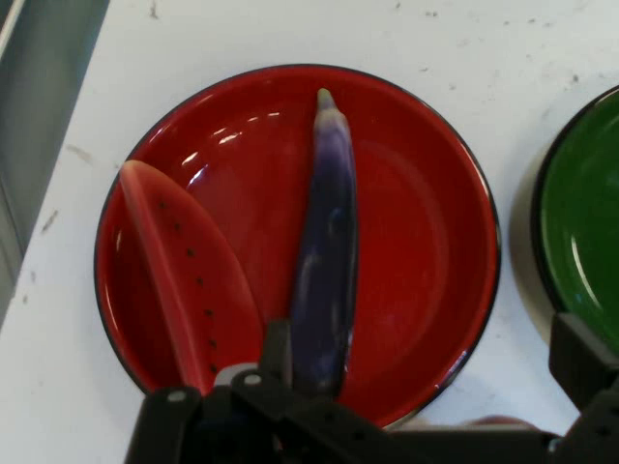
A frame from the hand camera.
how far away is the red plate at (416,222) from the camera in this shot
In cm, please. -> The depth is 38.3cm.
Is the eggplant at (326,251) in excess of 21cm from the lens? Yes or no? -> Yes.
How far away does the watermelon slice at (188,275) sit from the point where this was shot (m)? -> Roughly 0.316m.
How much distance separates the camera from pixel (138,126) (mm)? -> It's about 433mm away.
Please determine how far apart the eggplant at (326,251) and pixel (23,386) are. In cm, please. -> 21.1cm or so.
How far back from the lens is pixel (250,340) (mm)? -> 333mm from the camera.
